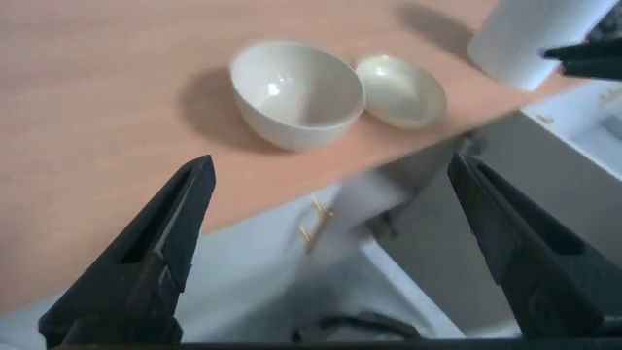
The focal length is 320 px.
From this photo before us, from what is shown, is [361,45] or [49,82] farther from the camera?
[361,45]

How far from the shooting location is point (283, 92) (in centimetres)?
38.3

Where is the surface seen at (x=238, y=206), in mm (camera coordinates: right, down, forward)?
(-65, 26, 283)

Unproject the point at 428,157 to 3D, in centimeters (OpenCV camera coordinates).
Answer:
(29.5, -5.0, 79.6)

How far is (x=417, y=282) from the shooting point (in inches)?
39.57

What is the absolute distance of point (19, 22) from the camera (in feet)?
1.209

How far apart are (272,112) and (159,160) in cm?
13.7

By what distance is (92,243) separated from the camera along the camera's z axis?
0.233 metres

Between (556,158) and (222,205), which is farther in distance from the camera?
(556,158)

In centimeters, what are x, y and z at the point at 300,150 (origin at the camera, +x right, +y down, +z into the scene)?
(-1.1, -2.9, 33.3)

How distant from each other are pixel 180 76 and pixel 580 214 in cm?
69.2

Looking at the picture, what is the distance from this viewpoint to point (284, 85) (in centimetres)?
38.2

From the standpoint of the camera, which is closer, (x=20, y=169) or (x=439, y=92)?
(x=20, y=169)

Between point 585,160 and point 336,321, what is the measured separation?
0.738 m

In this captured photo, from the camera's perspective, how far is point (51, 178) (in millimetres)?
257

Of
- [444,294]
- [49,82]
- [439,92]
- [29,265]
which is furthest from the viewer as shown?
[444,294]

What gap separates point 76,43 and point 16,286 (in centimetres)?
29.7

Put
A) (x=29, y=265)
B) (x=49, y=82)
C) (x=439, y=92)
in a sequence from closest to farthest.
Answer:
(x=29, y=265)
(x=49, y=82)
(x=439, y=92)

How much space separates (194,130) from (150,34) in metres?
0.191

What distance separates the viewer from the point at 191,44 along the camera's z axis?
423 mm

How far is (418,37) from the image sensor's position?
0.621m

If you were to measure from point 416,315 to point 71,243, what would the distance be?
3.659ft

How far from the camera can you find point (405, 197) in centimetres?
84.5
